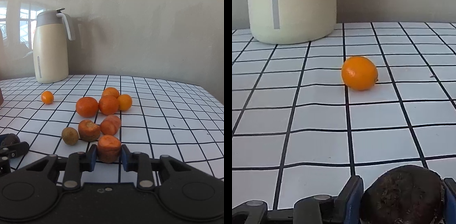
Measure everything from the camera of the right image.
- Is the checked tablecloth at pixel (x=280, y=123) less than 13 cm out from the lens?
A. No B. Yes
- A.
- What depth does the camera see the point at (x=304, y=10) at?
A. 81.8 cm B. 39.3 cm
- B.
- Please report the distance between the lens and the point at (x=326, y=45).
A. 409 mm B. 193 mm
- A.
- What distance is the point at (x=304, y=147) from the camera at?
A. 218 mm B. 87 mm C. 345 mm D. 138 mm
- A.
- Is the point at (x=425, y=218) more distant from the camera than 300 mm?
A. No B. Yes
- A.
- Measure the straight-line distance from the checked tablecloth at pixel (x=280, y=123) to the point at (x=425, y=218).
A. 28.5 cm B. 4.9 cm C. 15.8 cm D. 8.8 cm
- C.
